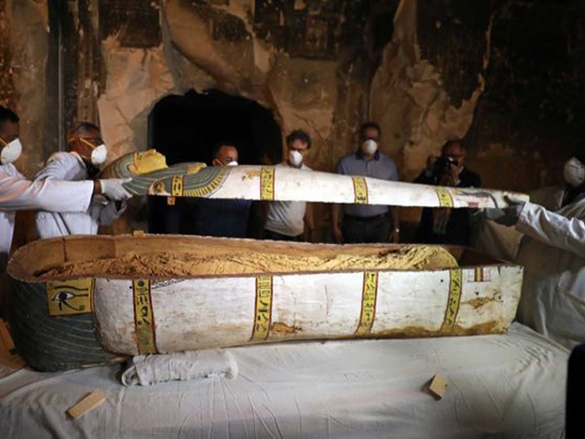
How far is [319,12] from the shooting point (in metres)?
5.42

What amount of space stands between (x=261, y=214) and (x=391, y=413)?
3.66m

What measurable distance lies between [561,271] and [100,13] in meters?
4.69

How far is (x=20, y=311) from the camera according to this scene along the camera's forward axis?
88.3 inches

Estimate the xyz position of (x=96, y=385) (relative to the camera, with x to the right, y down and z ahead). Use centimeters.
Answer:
(-90, 76, 222)

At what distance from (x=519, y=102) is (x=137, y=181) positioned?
451 cm

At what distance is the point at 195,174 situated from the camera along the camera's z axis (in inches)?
112

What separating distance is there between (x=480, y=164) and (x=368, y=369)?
3.71m

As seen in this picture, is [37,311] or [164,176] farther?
[164,176]

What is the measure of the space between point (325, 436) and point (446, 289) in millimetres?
1086

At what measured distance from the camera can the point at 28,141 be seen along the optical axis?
4321mm

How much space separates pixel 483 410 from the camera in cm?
232

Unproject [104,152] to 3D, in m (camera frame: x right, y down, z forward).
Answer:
(-1.24, -0.44, 3.21)

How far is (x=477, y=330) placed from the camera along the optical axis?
2.86 m

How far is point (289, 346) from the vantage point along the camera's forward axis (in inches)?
105

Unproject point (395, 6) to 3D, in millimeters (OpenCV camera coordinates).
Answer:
(1149, -2367, 5419)

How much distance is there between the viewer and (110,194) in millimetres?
2808

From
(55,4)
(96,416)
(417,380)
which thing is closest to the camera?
(96,416)

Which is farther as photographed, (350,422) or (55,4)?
(55,4)

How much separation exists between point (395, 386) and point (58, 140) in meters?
4.00

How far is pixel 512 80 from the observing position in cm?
547

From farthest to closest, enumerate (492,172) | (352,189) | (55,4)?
1. (492,172)
2. (55,4)
3. (352,189)
